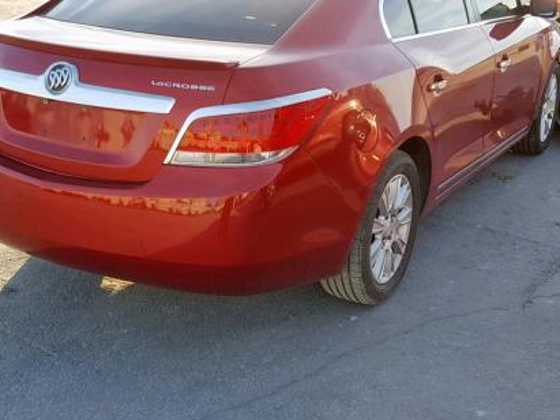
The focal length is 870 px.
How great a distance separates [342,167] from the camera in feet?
10.9

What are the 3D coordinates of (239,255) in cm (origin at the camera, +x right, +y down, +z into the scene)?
(-15, 16, 310)

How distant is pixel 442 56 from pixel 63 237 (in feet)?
6.69

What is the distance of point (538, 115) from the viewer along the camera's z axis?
20.2ft

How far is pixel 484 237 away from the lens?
4.88 m

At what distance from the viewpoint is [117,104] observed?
120 inches

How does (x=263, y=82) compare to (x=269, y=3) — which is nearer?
(x=263, y=82)

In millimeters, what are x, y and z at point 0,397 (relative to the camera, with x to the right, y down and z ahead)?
(-1016, 681, 3168)

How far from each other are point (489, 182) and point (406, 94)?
2.27 m

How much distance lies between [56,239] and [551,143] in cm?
475

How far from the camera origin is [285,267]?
129 inches

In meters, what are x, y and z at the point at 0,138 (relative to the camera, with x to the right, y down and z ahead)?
(-1.09, -0.28, 3.34)

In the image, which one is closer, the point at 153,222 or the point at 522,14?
the point at 153,222

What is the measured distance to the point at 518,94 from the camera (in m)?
5.46

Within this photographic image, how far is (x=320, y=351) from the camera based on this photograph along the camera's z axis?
3605 mm

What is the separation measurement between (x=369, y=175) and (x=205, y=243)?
2.64 feet

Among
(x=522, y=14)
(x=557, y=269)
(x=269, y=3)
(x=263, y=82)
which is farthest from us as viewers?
(x=522, y=14)

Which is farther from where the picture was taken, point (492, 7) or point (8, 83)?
point (492, 7)

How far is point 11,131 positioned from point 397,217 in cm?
173

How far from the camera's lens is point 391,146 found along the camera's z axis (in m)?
3.63

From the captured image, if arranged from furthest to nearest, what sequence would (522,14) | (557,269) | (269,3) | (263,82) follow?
(522,14) > (557,269) > (269,3) > (263,82)

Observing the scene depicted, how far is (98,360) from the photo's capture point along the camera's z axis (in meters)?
3.45

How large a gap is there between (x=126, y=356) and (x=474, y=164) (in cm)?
234
